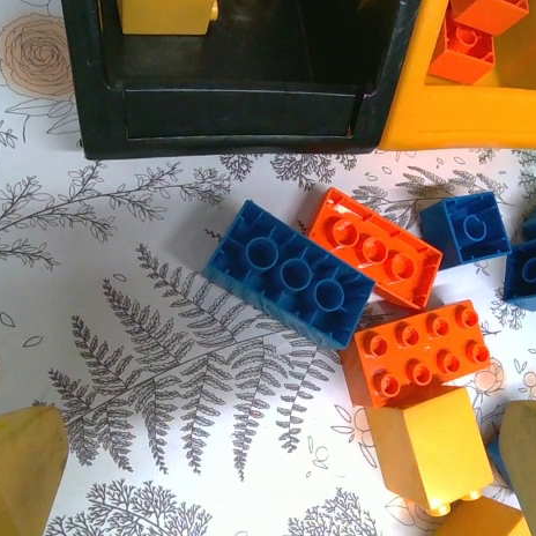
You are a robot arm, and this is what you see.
(1) Hey, how wide's the long blue studded brick (centimeters)? A rough figure will do.
Solution: 3cm
(2) How long is the long blue studded brick physically (centimeters)? A rough figure will do.
Solution: 6cm
(3) What's the spatial distance between the patterned table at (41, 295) and the yellow block at (432, 449) (centimeters)? A rough figure will do.
Solution: 16cm
